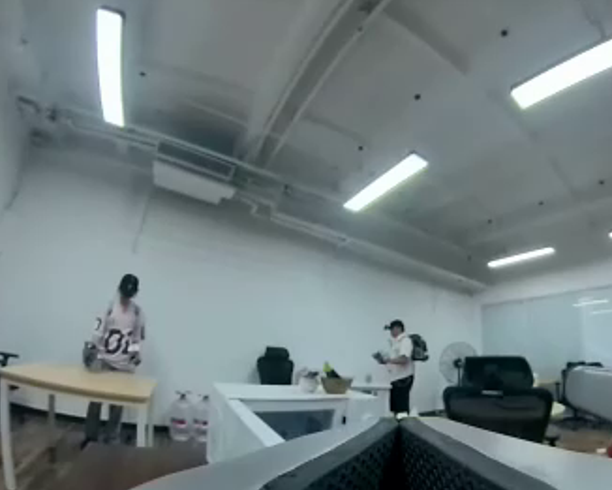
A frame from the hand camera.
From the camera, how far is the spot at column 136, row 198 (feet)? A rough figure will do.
12

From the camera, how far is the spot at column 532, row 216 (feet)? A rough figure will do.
13

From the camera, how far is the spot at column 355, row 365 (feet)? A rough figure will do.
14

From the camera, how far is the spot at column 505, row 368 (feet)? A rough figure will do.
3

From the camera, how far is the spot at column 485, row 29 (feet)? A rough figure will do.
6

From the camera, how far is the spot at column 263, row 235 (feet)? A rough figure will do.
14

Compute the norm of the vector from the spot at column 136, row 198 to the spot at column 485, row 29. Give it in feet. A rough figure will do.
14

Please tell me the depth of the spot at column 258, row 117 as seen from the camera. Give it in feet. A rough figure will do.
10

